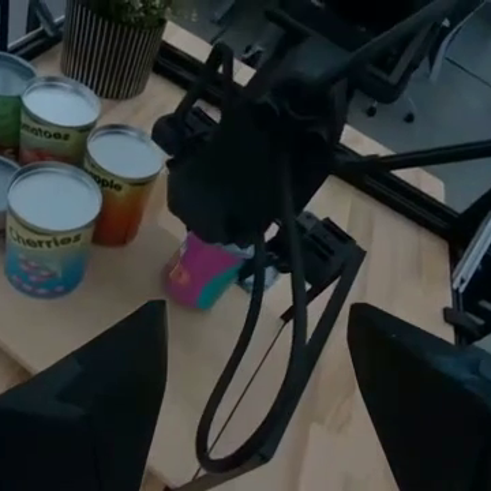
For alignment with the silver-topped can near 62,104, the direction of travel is left.
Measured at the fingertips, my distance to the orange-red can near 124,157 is 30.2 centimeters.
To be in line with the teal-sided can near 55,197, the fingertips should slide 13.8 centimeters to the left.
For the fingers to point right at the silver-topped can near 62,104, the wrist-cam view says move up.
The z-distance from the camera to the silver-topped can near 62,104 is 38.6 centimeters.
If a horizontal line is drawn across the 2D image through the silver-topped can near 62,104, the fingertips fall below it.
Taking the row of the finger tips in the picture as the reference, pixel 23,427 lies below it.
